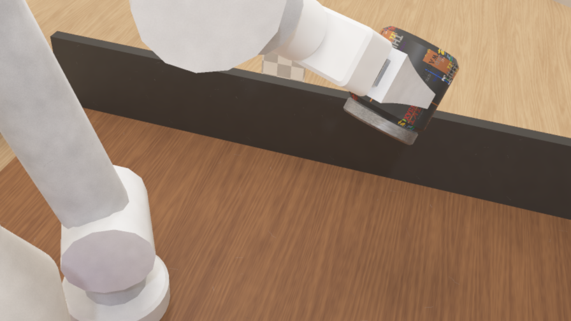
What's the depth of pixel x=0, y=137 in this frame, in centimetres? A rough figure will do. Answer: 222
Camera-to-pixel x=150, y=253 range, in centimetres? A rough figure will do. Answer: 62
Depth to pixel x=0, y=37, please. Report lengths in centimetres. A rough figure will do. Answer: 46
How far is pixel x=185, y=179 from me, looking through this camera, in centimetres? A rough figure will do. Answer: 90
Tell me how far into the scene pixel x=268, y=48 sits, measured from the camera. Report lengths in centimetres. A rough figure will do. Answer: 44
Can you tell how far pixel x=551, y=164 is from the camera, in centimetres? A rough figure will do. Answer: 84
